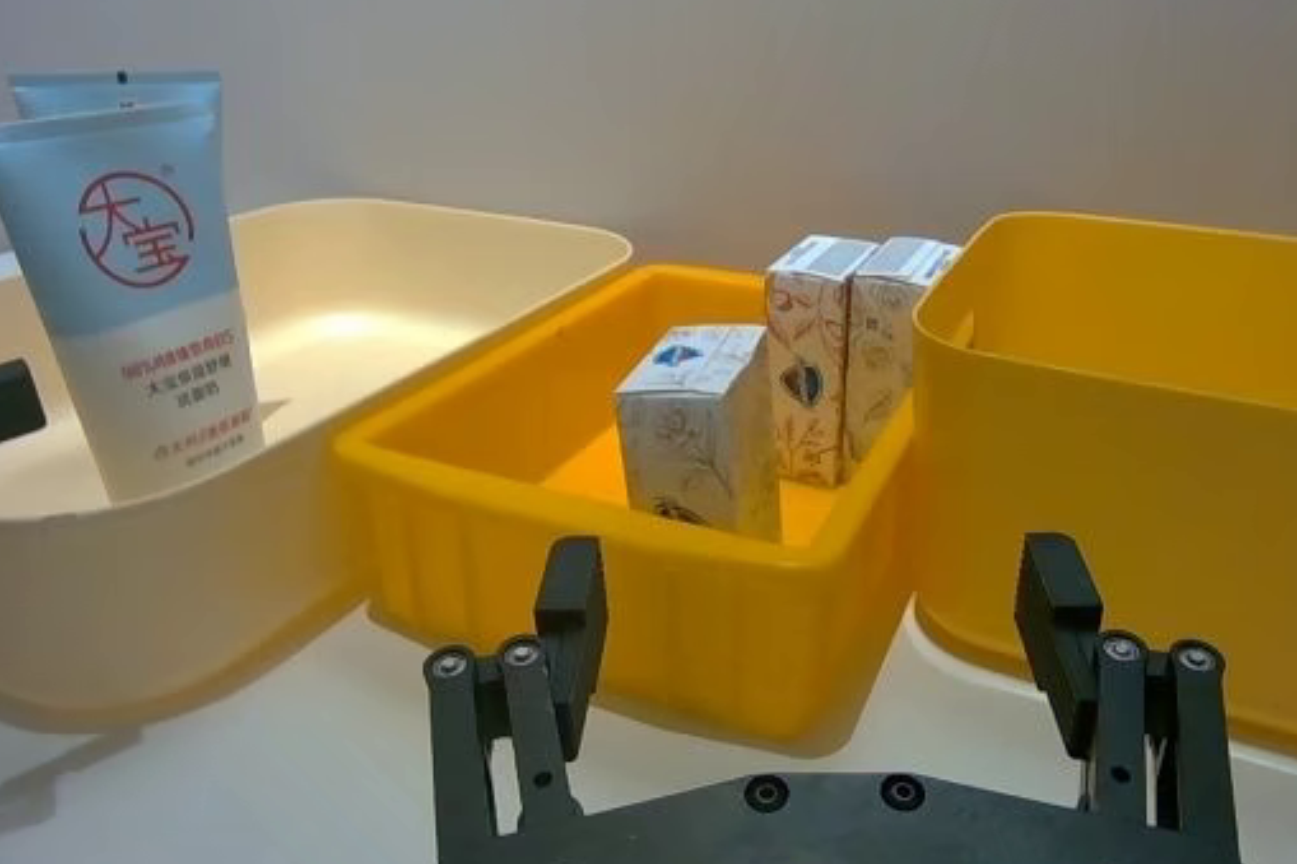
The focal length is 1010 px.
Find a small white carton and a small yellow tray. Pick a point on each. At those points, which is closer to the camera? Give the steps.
Small white carton: pixel (888, 284), depth: about 41.2 cm
Small yellow tray: pixel (735, 633), depth: about 29.7 cm
Comparison: 29.7 < 41.2
Answer: small yellow tray
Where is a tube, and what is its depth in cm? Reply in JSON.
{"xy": [113, 212], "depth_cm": 31.6}
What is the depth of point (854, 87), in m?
0.488
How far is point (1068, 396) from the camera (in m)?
0.289
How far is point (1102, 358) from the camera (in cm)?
47.4
